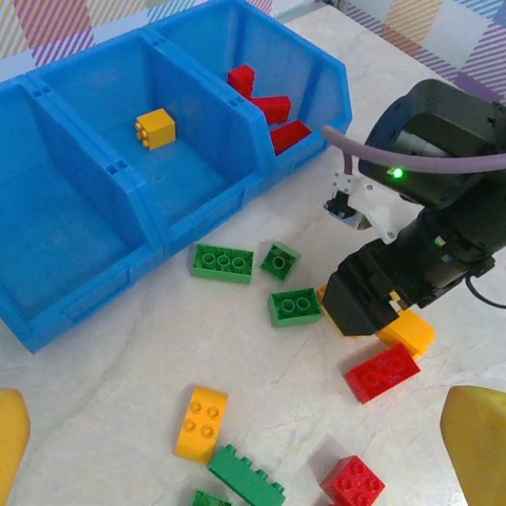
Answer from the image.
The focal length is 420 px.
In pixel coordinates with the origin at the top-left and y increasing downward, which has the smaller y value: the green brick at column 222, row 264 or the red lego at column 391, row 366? the green brick
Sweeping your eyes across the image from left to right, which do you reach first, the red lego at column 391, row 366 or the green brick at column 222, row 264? the green brick
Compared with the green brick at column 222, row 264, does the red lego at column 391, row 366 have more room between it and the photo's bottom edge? no
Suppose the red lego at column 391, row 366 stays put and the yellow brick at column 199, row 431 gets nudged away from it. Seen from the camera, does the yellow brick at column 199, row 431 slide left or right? left
